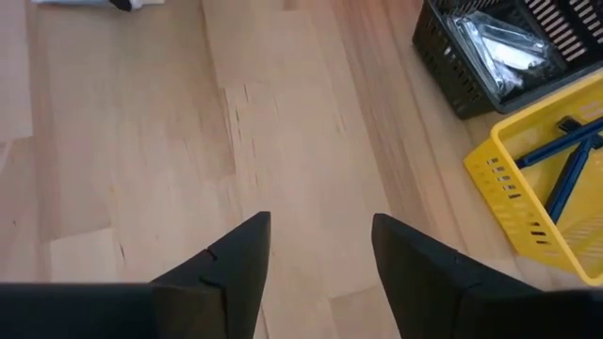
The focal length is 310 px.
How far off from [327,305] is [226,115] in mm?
162

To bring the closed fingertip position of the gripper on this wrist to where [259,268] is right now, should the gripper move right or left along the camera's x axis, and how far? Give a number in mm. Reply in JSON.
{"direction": "left", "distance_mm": 21}

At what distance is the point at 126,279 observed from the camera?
207 mm

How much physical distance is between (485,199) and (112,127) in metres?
0.297

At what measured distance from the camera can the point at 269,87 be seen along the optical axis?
25.2 centimetres

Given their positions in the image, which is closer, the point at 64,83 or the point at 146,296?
the point at 146,296

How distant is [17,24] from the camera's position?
0.791ft

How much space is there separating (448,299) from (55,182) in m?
0.257

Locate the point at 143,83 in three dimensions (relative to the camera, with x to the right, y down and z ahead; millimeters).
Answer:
(-123, -70, 241)

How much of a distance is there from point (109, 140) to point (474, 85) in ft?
0.895

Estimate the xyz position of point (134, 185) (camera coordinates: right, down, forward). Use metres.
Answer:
(-0.120, 0.010, 0.222)

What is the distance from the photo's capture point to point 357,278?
224 millimetres

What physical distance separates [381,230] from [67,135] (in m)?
0.240

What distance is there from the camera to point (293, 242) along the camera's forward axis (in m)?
0.225

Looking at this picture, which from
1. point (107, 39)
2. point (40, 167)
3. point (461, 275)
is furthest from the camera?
point (107, 39)

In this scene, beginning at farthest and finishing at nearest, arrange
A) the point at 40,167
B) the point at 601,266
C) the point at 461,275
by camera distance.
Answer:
the point at 40,167 → the point at 601,266 → the point at 461,275

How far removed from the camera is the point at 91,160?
22.3 cm

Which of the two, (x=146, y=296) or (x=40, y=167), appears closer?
(x=146, y=296)

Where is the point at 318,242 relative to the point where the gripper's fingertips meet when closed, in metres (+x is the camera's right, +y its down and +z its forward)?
(0.004, 0.034, 0.118)

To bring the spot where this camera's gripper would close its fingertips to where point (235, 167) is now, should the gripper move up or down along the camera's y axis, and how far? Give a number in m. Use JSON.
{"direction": "up", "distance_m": 0.022}

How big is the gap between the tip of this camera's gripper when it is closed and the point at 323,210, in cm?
12.5

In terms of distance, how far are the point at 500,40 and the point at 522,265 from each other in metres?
0.191

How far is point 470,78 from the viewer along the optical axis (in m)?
0.222

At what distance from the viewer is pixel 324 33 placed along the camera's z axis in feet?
0.887

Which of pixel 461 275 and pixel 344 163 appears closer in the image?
pixel 461 275

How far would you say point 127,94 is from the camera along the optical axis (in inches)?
9.35

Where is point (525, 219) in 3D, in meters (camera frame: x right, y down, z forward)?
(0.156, 0.033, 0.209)
